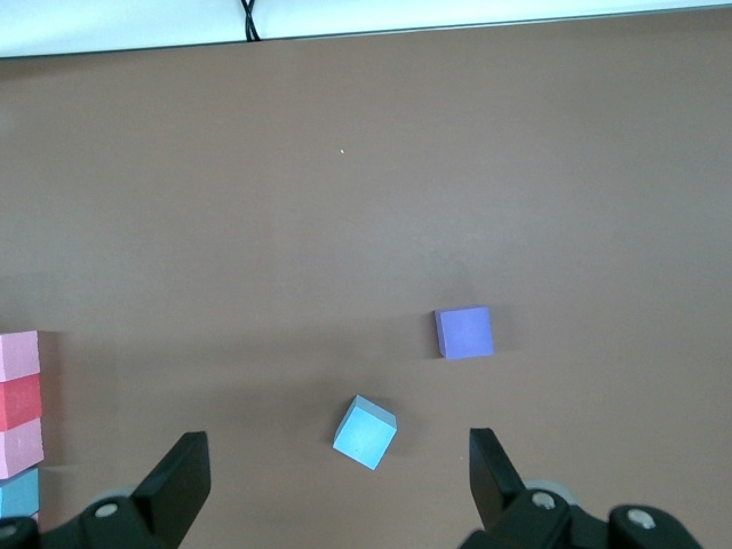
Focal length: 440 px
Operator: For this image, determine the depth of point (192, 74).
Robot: roughly 61.5 centimeters
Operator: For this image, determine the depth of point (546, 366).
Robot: roughly 60.3 centimeters
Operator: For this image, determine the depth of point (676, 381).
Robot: roughly 59.9 centimeters
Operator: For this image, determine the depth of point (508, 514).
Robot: roughly 10.1 centimeters
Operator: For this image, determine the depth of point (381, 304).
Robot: roughly 60.8 centimeters
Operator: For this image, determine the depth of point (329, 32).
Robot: roughly 60.9 centimeters
